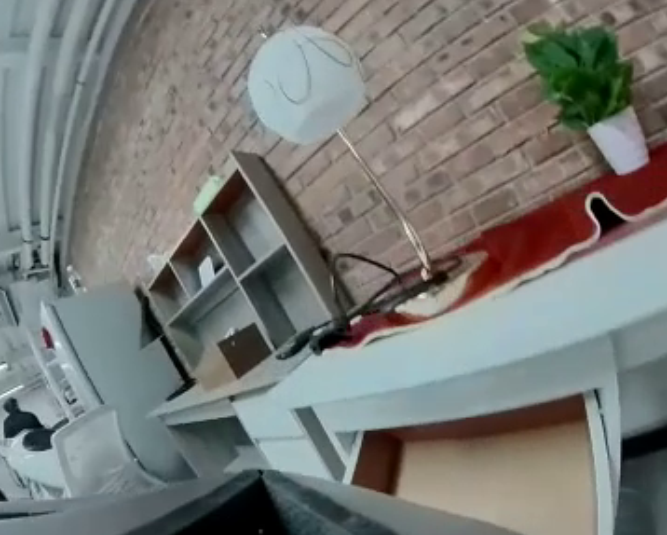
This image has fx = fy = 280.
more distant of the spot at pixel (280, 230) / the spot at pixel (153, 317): The spot at pixel (153, 317)
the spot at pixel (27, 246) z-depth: 163 cm
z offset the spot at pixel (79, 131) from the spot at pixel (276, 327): 43 cm
